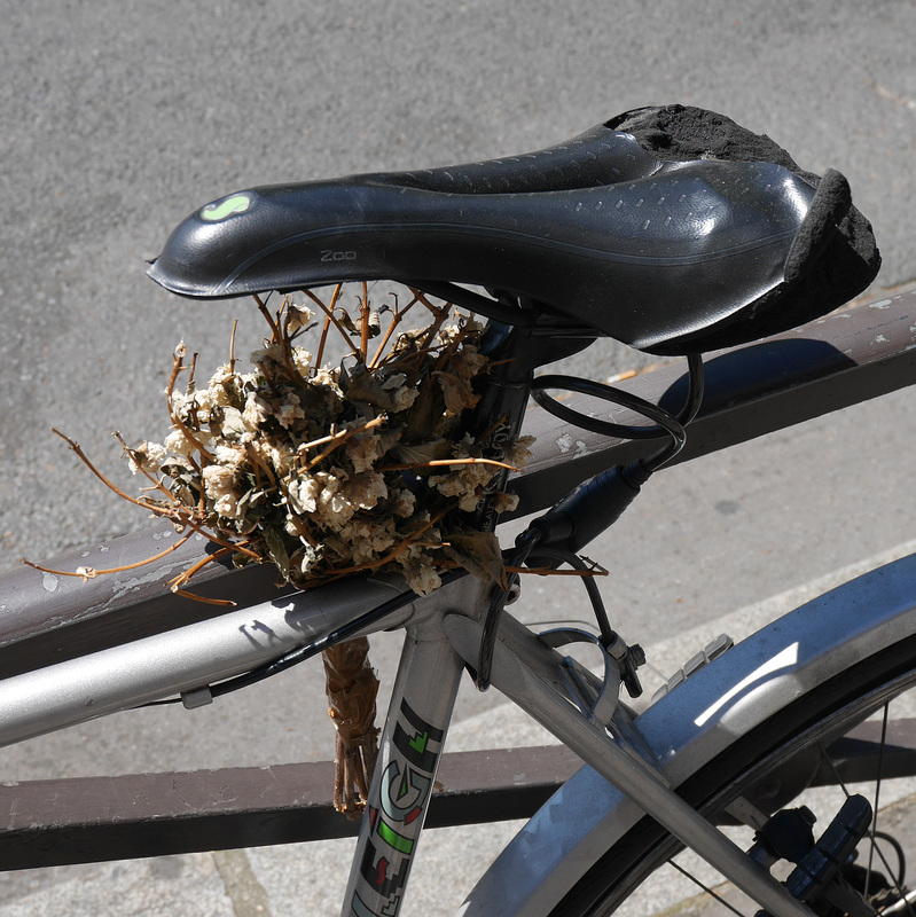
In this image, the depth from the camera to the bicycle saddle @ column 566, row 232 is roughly 24.2 inches.
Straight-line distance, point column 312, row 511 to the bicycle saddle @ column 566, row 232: 5.6 inches.
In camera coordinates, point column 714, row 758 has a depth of 29.6 inches.
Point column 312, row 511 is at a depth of 23.7 inches.
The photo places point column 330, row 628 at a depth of 25.2 inches.
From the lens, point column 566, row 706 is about 28.0 inches away.
